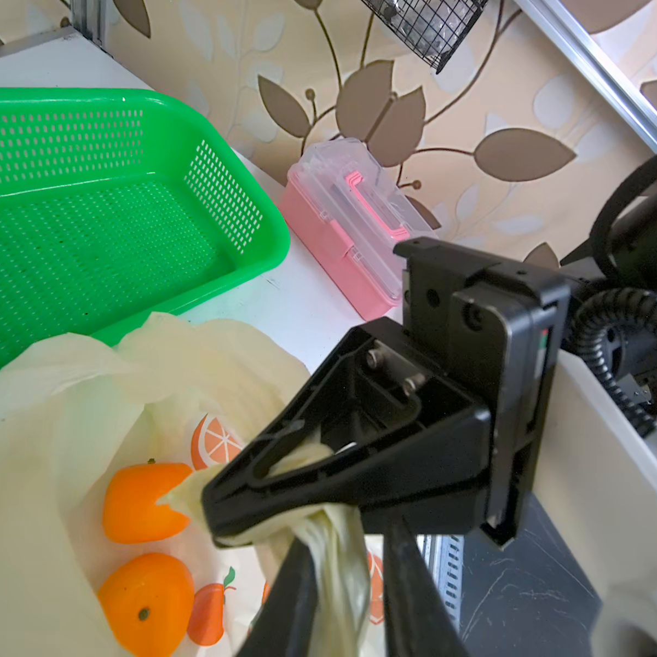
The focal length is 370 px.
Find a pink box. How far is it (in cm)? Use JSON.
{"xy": [348, 213], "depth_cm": 55.1}
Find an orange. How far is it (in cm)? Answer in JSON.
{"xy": [136, 521], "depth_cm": 30.6}
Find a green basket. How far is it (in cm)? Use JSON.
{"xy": [38, 213], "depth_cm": 41.2}
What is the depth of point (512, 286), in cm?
10.9
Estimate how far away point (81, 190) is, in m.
0.452
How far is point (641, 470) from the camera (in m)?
0.086
